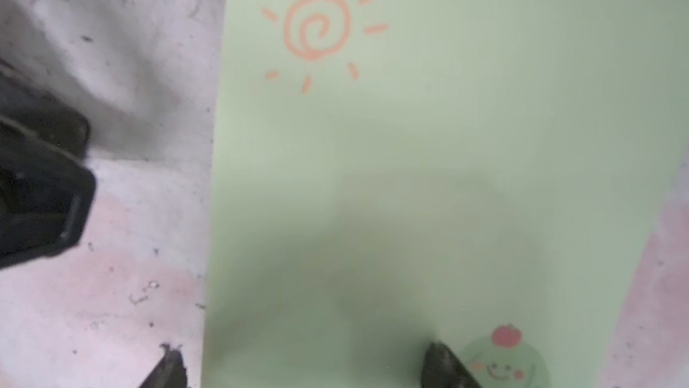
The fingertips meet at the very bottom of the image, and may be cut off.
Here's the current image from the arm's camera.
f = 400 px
Question: Need the vertical delta between the gripper's pointing axis and the thin pale page in end-effector coordinates.
Answer: Up: 6.4 cm

Question: By how much should the gripper move forward to bring its tips level with the thin pale page?
Answer: 0.9 cm

Question: left or right for the thin pale page
Answer: Right

